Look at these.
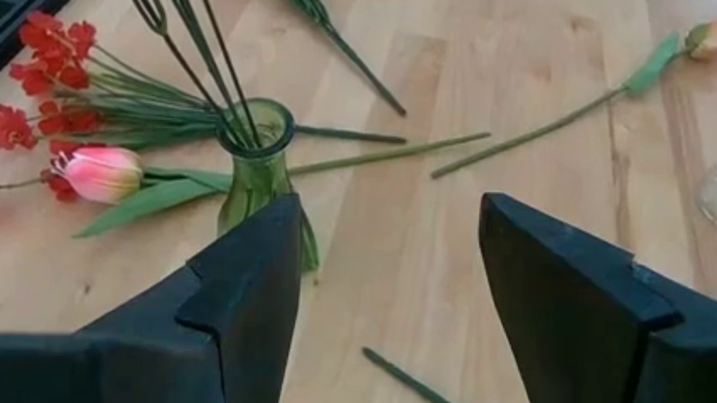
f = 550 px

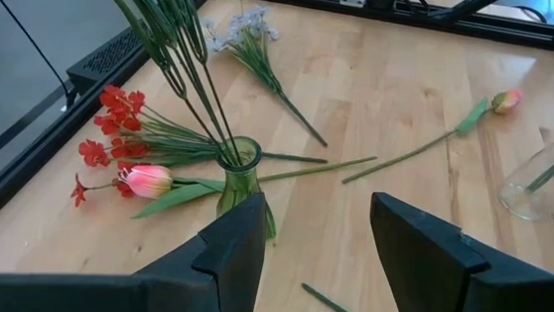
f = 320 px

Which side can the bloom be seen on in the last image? left
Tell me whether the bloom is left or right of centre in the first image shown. left
